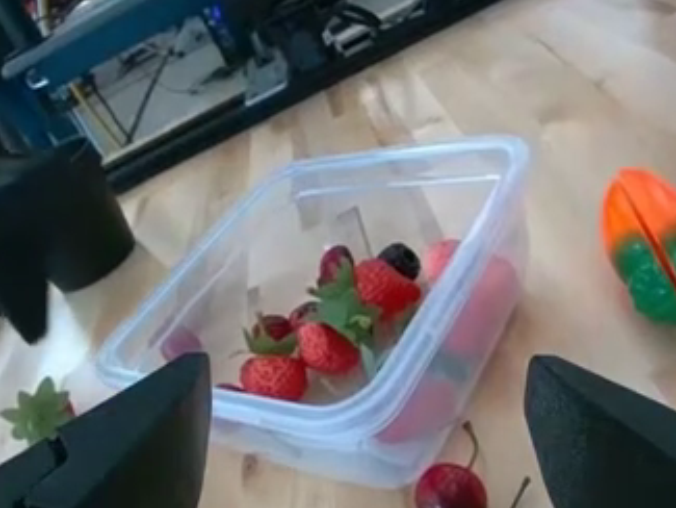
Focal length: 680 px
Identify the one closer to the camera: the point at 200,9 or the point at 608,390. the point at 608,390
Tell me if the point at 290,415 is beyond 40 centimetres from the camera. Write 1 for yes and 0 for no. 0
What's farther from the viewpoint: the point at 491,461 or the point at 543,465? the point at 491,461
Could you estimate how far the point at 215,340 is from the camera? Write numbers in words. thirty-six centimetres
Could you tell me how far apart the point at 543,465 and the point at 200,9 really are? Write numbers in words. ninety-eight centimetres
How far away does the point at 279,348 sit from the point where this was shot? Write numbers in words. thirty-two centimetres
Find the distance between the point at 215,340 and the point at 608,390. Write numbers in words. twenty-nine centimetres
